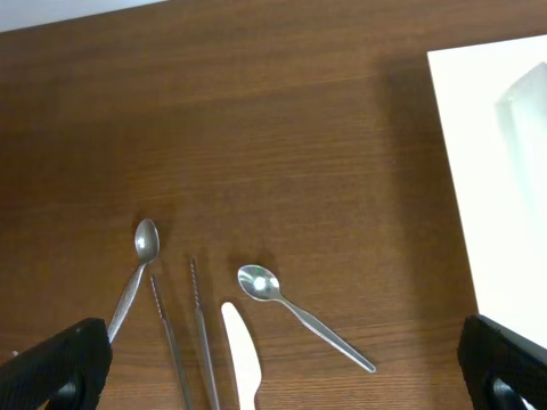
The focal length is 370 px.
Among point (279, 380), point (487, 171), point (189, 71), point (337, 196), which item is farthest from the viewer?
point (189, 71)

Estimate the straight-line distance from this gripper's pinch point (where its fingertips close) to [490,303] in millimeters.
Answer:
225

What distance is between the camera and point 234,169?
1.231 ft

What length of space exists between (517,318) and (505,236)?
0.066 metres

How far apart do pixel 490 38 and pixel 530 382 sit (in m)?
0.391

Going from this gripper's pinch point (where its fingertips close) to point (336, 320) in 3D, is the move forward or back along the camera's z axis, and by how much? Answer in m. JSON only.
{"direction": "forward", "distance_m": 0.221}

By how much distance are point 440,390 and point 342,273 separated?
119 mm

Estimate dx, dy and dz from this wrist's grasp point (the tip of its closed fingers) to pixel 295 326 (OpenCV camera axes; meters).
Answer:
(0.017, 0.072, 0.227)

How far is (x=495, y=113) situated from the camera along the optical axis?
0.334 metres

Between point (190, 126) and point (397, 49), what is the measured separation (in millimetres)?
230

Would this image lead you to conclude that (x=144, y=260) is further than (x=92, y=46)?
No

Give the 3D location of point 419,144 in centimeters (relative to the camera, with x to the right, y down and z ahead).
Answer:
(13.8, -5.8, 34.4)

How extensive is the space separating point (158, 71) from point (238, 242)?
22.5 centimetres

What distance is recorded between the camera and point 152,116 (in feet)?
1.356

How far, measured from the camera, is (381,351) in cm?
30.3

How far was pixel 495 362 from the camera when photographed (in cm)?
7.8

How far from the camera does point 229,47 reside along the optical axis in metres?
0.418

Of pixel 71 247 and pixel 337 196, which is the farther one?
pixel 71 247

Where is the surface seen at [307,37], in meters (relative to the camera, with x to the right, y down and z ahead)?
(0.037, -0.183, 0.401)

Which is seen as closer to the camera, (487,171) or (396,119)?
(487,171)

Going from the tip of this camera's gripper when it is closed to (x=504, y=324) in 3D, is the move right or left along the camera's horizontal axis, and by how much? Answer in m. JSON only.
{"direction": "right", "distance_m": 0.160}

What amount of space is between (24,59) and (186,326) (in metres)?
0.400

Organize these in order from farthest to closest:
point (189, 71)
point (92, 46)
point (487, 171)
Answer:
point (92, 46), point (189, 71), point (487, 171)

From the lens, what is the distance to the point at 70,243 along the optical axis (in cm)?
39.0

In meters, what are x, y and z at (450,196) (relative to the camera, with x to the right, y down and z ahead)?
(0.159, -0.008, 0.325)

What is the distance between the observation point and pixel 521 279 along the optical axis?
0.294m

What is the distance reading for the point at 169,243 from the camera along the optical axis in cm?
36.8
